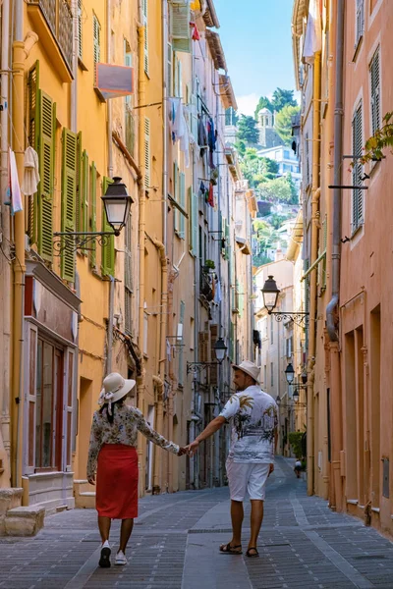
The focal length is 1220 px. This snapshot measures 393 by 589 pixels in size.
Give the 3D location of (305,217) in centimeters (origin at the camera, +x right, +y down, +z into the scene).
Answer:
(292, -207, 3281)

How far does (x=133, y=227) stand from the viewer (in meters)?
25.0

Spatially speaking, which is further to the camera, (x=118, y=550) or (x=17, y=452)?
(x=17, y=452)

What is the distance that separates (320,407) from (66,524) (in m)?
10.6

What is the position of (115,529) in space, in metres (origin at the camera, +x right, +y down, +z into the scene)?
(-0.87, 2.53, 13.10)

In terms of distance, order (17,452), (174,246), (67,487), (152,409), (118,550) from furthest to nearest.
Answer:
(174,246) → (152,409) → (67,487) → (17,452) → (118,550)

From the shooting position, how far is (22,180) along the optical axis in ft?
45.3

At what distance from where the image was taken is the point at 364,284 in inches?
586

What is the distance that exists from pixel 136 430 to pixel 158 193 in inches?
774

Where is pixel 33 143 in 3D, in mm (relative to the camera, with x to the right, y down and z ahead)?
(-2029, -1882, 15234)

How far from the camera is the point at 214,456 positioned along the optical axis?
145ft

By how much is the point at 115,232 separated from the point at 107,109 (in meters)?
6.83

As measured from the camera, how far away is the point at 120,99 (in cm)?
2339

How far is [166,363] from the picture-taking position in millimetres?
29922

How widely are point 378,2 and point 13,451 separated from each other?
6596 mm

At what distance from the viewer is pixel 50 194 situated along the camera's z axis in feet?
52.8

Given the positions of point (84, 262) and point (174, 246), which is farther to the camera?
point (174, 246)

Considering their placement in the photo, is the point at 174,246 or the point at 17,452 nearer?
the point at 17,452

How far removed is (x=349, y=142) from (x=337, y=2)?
229 centimetres

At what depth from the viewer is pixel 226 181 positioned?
5762 centimetres

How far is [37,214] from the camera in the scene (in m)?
15.3

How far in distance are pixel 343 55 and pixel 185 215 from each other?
15413 mm

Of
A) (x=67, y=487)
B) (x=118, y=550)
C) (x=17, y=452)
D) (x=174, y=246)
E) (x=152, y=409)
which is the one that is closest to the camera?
(x=118, y=550)
